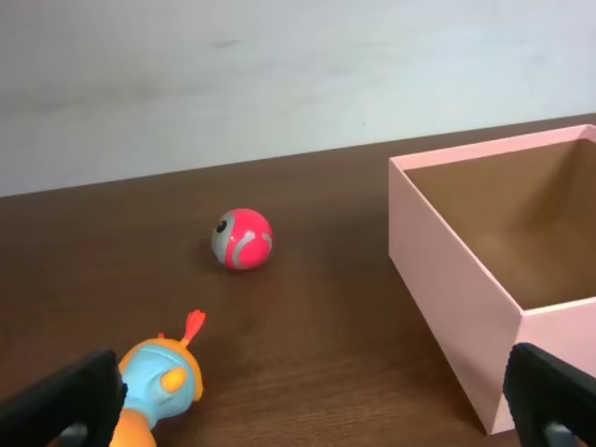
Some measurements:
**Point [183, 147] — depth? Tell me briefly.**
The camera is separated from point [183, 147] by 61.3 cm.

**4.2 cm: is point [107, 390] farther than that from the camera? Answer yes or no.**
yes

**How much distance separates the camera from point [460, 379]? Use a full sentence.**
As far as I can tell, point [460, 379] is 26.9 cm from the camera.

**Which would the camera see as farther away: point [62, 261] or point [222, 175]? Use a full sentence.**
Between point [62, 261] and point [222, 175], the more distant from the lens is point [222, 175].

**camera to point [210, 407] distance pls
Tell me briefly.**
Point [210, 407] lies at roughly 28.3 cm from the camera.

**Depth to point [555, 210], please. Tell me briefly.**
The camera is separated from point [555, 210] by 38.1 cm.

